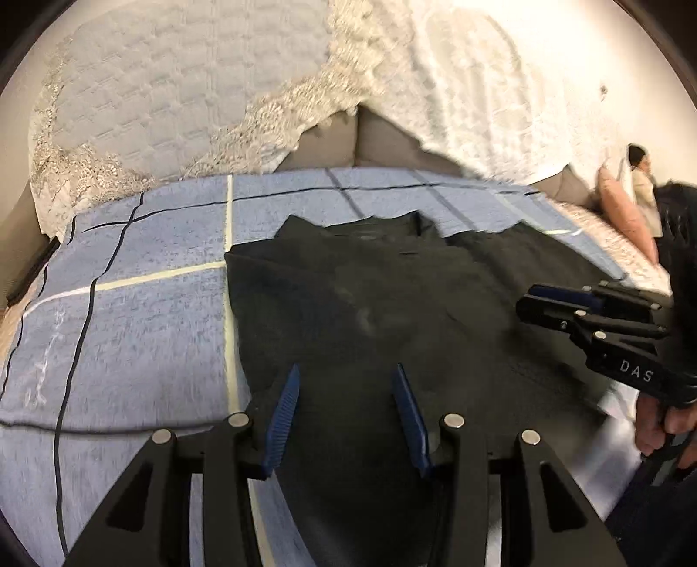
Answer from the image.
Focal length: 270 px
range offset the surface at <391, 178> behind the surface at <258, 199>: 3.6 inches
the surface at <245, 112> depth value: 12.9 inches
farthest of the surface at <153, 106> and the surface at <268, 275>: the surface at <153, 106>
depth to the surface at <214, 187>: 14.3 inches
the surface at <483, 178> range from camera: 20.2 inches
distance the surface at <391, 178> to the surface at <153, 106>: 17.6 inches
